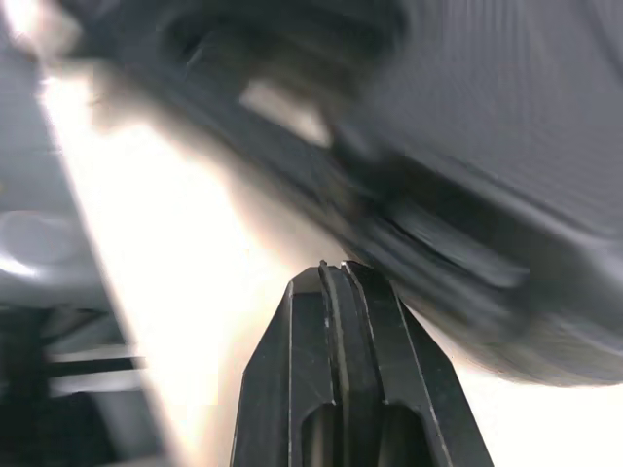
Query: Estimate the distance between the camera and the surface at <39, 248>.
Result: 343mm
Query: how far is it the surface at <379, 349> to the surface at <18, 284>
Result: 376mm
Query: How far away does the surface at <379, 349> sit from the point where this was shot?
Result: 62mm
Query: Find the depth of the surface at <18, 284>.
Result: 330mm
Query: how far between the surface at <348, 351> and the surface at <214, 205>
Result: 94mm
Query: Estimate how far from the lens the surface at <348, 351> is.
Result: 62mm
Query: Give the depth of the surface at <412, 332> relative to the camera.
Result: 66mm
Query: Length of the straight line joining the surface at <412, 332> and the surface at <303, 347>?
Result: 20mm
